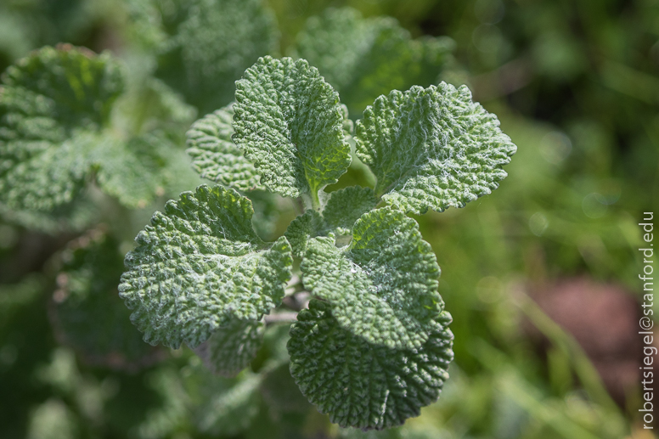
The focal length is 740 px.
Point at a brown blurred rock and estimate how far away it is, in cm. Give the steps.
Pixel: (599, 327)
Edges: (561, 279), (639, 381)
Span in the image = √((639 − 561)² + (381 − 279)²) = 128 px
Physical span ≈ 4.2 cm
Depth = focal length × physical span / span in the image = 740 × 4.2 / 128 = 24.3 cm
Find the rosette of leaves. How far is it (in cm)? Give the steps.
Pixel: (334, 237)
Edges: (205, 356), (466, 91)
Span in the image = √((466 − 205)² + (356 − 91)²) = 372 px
Physical span ≈ 6.6 cm
Depth = focal length × physical span / span in the image = 740 × 6.6 / 372 = 13.1 cm
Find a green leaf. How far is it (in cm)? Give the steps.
Pixel: (202, 268)
Edges: (131, 317), (284, 238)
Span in the image = √((284 − 131)² + (317 − 238)²) = 172 px
Physical span ≈ 3.0 cm
Depth = focal length × physical span / span in the image = 740 × 3.0 / 172 = 12.9 cm
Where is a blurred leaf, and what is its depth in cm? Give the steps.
Pixel: (369, 55)
Edges: (296, 45), (442, 67)
Span in the image = √((442 − 296)² + (67 − 45)²) = 148 px
Physical span ≈ 3.5 cm
Depth = focal length × physical span / span in the image = 740 × 3.5 / 148 = 17.5 cm
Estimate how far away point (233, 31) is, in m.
0.171
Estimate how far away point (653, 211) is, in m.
0.268
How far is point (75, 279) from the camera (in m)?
0.172
